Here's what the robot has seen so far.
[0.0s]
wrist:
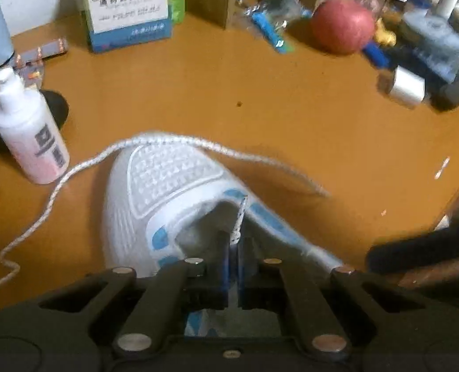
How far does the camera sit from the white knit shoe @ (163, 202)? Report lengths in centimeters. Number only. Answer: 19.4
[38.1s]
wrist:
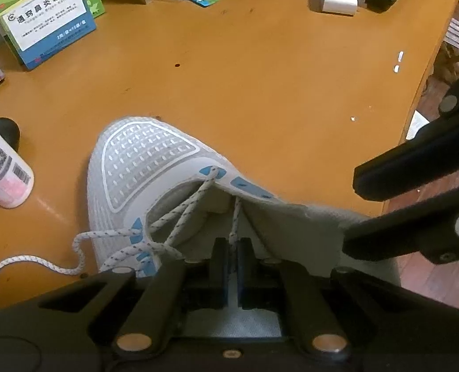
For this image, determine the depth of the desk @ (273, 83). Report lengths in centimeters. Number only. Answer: 29.3
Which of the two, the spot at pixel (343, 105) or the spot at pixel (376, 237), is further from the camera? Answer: spot at pixel (343, 105)
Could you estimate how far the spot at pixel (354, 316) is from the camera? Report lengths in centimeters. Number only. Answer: 7.4
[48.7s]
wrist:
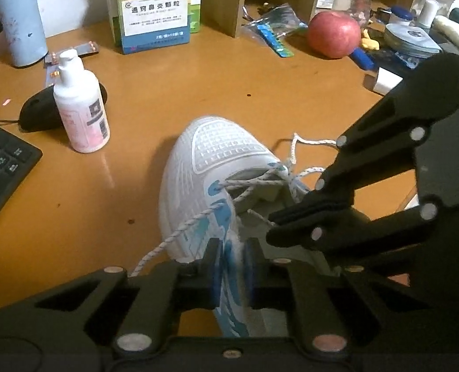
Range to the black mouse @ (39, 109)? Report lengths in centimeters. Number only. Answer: 32.8
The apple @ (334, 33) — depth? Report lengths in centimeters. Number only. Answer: 43.2
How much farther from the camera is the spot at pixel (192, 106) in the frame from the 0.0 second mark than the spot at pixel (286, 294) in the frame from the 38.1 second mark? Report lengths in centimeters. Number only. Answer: 24.1
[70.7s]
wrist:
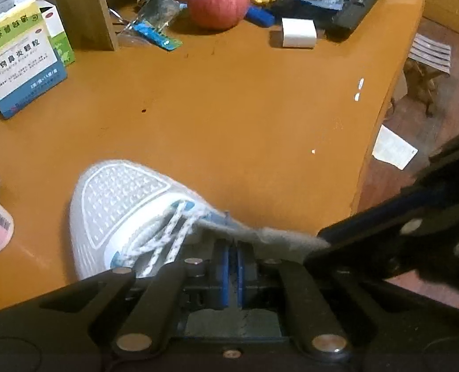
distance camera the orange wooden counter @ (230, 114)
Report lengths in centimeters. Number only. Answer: 32.1
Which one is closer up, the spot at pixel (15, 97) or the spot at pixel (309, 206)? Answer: spot at pixel (309, 206)
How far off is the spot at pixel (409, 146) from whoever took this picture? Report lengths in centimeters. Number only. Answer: 125.9
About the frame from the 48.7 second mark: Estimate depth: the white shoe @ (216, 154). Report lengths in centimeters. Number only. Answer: 25.9
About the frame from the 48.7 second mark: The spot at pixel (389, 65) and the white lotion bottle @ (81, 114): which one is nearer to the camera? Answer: white lotion bottle @ (81, 114)
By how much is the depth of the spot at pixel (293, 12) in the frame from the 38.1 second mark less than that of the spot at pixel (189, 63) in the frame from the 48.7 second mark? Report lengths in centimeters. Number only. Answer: 8.4
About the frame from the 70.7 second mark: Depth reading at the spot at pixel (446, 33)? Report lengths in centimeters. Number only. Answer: 176.6
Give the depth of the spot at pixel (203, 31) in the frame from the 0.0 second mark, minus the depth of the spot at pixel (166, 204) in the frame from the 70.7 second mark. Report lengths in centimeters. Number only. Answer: 21.0
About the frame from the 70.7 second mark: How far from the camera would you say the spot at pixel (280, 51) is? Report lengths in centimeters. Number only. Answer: 38.0
